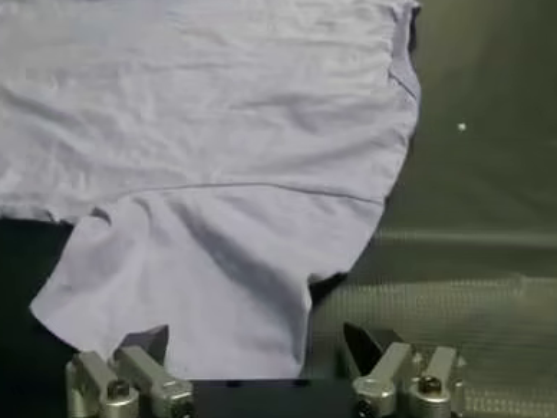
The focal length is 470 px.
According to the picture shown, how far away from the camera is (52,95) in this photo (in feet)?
1.384

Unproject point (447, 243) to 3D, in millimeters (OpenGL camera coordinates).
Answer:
(96, -20, -280)

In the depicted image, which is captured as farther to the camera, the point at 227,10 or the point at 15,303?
the point at 227,10

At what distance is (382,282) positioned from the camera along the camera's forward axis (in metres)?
0.265

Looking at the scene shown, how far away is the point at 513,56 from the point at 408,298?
0.263 m

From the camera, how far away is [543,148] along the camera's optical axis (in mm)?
330

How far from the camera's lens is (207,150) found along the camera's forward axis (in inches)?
13.66

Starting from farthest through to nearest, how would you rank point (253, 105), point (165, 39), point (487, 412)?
point (165, 39) > point (253, 105) > point (487, 412)

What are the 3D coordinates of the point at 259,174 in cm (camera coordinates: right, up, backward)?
(-1.4, 2.3, -32.0)

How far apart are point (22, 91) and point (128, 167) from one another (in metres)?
0.182

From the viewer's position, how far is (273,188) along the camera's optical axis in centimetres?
30.8

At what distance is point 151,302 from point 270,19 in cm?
33.7

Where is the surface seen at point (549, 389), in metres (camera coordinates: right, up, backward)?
(0.120, -0.081, -0.219)

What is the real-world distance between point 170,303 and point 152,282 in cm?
1.9

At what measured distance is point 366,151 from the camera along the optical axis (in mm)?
332

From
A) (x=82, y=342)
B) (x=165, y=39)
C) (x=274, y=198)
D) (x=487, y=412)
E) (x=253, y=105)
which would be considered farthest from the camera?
(x=165, y=39)

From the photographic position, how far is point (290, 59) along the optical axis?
426mm

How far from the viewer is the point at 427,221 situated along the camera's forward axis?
29.3 cm

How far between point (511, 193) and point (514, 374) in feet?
0.398

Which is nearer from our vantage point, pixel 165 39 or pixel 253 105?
pixel 253 105

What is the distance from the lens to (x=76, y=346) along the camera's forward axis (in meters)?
0.248
